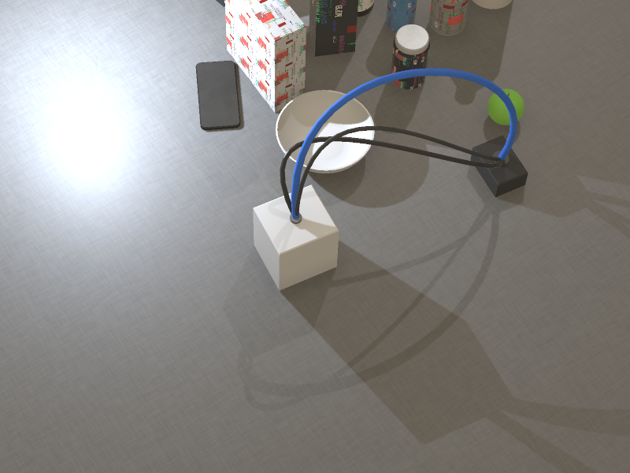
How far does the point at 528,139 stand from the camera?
275.9 cm

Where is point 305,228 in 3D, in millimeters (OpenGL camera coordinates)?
(-16, 13, -2512)

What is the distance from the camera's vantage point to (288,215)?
2524 millimetres

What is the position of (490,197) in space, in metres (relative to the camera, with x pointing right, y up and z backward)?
(0.304, 0.068, -2.691)

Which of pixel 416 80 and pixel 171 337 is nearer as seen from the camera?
pixel 171 337

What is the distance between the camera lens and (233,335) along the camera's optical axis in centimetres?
253.9

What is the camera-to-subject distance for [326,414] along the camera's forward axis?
8.096ft

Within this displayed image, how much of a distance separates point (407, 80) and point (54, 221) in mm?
673

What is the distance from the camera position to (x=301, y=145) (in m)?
2.517

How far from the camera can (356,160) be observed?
2.669m

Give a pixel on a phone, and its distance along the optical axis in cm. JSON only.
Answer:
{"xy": [217, 95], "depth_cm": 278.5}

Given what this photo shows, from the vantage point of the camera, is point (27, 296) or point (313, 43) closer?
point (27, 296)

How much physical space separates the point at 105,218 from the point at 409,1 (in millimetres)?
678

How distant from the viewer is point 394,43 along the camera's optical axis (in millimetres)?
2742

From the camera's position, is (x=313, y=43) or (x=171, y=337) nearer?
(x=171, y=337)

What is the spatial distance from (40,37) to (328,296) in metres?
0.755

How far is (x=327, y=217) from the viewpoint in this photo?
8.277ft

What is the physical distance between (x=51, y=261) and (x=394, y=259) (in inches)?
22.67

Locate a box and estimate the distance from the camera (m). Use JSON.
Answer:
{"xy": [268, 47], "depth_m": 2.648}
